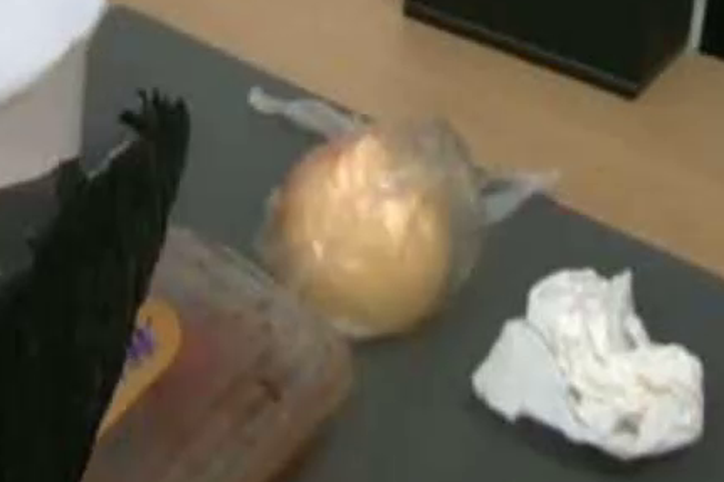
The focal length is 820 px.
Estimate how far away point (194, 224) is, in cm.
39.9
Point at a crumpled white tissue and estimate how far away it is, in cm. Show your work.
Position in the image: (592, 361)
Opposite edges: (506, 322), (705, 394)
Size in pixels = sqrt((705 - 506)**2 + (394 - 322)**2) = 212 px
Physical size ~ 8.1 cm
Distance = focal length * physical size / size in pixels = 820 * 8.1 / 212 = 31.3 cm
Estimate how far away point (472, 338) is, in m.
0.352
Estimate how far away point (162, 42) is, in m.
0.566
